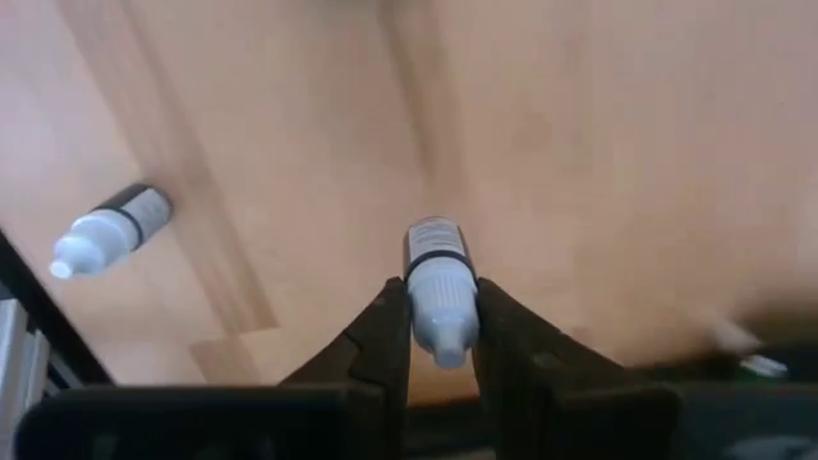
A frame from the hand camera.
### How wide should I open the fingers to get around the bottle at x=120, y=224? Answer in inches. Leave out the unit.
0.7

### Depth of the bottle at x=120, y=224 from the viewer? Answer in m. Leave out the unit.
0.136

